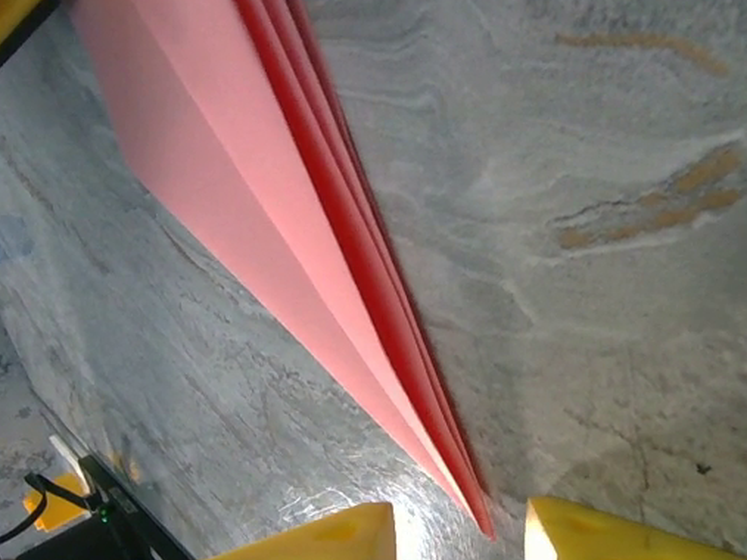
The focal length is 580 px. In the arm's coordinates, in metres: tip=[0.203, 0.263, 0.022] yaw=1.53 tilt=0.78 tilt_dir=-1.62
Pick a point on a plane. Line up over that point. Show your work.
Plane: pixel (207, 118)
Where the gripper would land: (497, 499)
Gap right in the picture ≈ -0.076 m
Gap up in the picture ≈ 0.058 m
Picture right, in the arm's axes = (cos(yaw), sin(yaw)) = (cos(1.53), sin(1.53)) = (0.041, 0.999)
Picture up, in the arm's axes = (-sin(yaw), cos(yaw)) = (-0.999, 0.041)
Move = gap right · picture right + gap up · picture up = -0.076 · (0.041, 0.999) + 0.058 · (-0.999, 0.041) = (-0.061, -0.074) m
Target = tip + move = (0.203, 0.263) + (-0.061, -0.074) = (0.142, 0.189) m
Distance to move = √((-0.061)² + (-0.074)²) = 0.096 m
Already lined up (within 0.02 m)? 0.096 ≥ 0.02, so no
